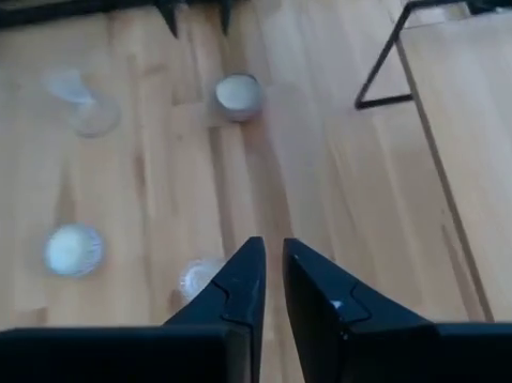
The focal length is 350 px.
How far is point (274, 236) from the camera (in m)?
0.425
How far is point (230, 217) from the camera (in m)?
0.434
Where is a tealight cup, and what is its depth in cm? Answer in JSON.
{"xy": [237, 95], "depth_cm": 44.8}
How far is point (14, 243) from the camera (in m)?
0.435
